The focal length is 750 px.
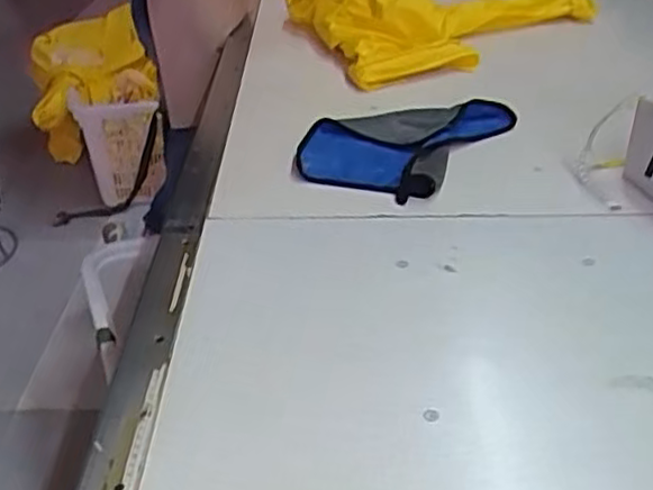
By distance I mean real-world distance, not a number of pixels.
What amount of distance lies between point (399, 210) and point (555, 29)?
1.313 meters

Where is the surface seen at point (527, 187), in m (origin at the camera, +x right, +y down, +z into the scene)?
(0.294, -0.085, 1.086)

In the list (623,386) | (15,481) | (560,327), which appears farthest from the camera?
(15,481)

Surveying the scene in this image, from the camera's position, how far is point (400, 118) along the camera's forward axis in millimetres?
1269

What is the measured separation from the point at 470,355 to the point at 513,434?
114mm

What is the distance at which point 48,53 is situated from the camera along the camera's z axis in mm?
2655

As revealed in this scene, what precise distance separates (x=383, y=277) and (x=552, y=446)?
311 millimetres

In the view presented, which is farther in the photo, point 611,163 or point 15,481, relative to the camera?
point 15,481

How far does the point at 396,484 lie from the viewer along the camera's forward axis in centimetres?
61.0

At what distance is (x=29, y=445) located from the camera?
181.6cm

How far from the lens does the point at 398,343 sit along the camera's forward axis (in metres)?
0.804

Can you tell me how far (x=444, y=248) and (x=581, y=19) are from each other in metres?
1.553

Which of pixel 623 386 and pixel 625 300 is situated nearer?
pixel 623 386

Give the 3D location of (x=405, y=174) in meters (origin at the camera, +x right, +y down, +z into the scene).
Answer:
(0.112, -0.099, 1.059)

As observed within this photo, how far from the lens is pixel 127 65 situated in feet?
8.184

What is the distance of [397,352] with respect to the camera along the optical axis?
79.1cm

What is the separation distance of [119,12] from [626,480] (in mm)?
2426

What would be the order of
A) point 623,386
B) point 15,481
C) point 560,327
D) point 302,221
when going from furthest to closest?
point 15,481 → point 302,221 → point 560,327 → point 623,386

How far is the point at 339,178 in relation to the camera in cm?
105.8

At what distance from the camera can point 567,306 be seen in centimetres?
82.0

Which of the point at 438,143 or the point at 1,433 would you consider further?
the point at 1,433

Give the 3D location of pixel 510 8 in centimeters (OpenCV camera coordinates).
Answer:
(47.4, -60.8, 191.0)

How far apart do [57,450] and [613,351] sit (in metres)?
1.427
